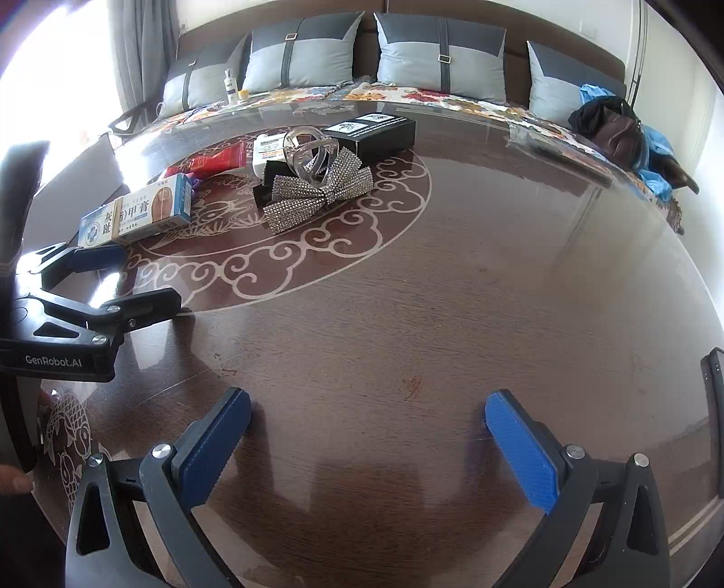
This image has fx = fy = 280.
Please give distance of the cream box located at x=135, y=212 from the surface at x=146, y=339. [metres] Roughly is fine.
0.12 metres

Which is more close to camera, the surface at x=387, y=108 or the cream box located at x=135, y=212?
the cream box located at x=135, y=212

So how far away from us is the bow clip located at x=329, y=193 in this picture (metres)? Roughly is fine.
0.18 metres

Give me the range from the camera to the surface at x=282, y=267. [metres] Roughly is fine.
0.16 metres

what depth is the surface at x=326, y=479 at
[metres] Roughly is fine.
0.09 metres

Let me know the depth of the surface at x=382, y=230. [metres] Roughly is fine.
0.18 metres

What's the distance to the surface at x=571, y=235 from the camera position (metres)? Roughly is fine.
0.19 metres

